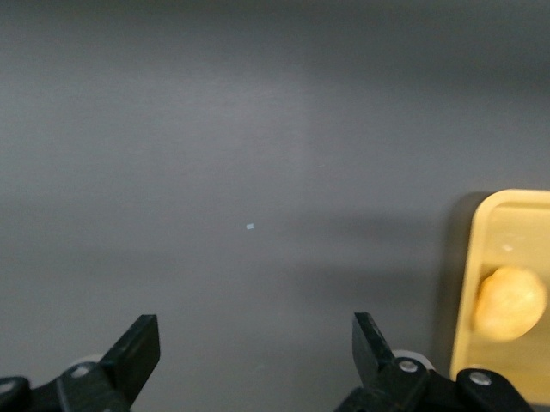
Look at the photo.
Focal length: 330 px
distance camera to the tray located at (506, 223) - 40.1cm
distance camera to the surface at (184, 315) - 46.3cm
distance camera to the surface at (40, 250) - 46.8cm
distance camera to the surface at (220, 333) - 46.2cm
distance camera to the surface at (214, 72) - 40.7cm
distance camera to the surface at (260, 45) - 39.7cm
